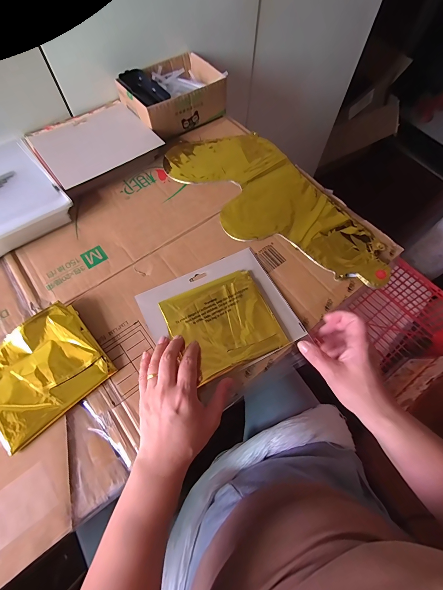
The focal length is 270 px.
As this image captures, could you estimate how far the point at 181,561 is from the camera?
1.228ft

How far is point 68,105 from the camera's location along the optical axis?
546 mm

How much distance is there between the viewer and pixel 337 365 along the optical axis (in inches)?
12.92

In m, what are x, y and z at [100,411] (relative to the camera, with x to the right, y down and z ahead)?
(-0.152, 0.146, 0.342)

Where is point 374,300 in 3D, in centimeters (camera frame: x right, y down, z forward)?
(48.8, 1.6, 87.1)

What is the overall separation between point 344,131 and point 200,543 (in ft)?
5.811

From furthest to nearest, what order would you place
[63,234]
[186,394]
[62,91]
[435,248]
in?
[435,248]
[62,91]
[63,234]
[186,394]

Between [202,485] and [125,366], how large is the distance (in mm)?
248

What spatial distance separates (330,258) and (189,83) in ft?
1.563

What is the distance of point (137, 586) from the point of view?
9.12 inches

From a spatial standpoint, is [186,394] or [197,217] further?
[197,217]

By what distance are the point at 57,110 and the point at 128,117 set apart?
14.6 centimetres

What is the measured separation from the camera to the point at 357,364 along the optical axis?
0.322m

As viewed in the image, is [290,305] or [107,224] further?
[107,224]

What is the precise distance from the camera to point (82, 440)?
33.0 centimetres

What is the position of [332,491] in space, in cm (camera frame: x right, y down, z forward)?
(15.4, 27.2, 37.8)

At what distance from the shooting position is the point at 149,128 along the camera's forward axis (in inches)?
20.83

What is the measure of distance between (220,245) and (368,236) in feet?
0.819

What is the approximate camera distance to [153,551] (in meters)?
0.250

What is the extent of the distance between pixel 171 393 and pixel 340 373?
199mm

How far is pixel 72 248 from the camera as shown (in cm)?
44.7

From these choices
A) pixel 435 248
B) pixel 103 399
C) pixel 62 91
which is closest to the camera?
pixel 103 399
